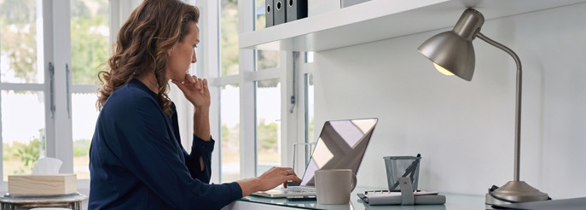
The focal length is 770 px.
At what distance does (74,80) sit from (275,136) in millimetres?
1540

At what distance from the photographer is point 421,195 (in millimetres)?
1866

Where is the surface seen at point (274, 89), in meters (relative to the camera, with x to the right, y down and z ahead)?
(-0.08, -0.07, 3.31)

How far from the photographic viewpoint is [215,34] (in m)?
3.96

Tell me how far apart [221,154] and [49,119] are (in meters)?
1.06

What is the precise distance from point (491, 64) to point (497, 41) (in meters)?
0.07

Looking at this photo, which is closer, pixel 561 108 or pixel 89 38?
pixel 561 108

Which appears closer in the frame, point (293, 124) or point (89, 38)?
point (293, 124)

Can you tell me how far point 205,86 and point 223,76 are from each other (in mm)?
1440

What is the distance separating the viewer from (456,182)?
218 centimetres

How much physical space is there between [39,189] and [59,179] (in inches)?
3.7

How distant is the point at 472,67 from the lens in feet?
6.02

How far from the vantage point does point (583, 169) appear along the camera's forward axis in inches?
71.7

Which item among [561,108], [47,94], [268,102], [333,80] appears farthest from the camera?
[47,94]

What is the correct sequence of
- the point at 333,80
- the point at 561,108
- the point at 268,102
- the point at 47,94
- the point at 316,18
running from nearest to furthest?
the point at 561,108
the point at 316,18
the point at 333,80
the point at 268,102
the point at 47,94

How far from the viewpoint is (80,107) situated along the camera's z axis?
4.35m

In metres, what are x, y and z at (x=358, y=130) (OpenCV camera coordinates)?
(0.20, 0.08, 2.35)

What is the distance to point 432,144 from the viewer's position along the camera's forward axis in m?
2.29

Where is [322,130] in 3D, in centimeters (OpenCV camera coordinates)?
(10, 8, 255)

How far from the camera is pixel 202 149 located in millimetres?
2329

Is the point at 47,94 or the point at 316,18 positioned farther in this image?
the point at 47,94

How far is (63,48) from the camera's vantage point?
4256 millimetres

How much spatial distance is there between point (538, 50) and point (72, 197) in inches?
86.9
